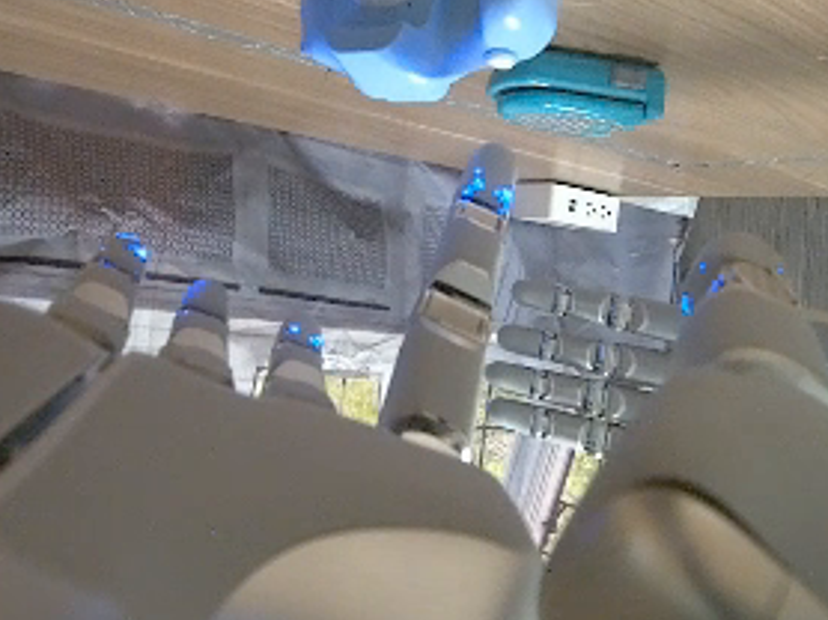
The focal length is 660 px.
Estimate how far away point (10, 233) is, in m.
0.51
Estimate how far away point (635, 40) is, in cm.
31.5
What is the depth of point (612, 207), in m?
0.90
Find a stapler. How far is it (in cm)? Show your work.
Pixel: (576, 93)
Endpoints: (493, 81), (661, 105)
Span in the image = √((661 − 493)² + (105 − 81)²) = 170 px
True span ≈ 8.7 cm
Depth = focal length × true span / span in the image = 660 × 8.7 / 170 = 33.8 cm
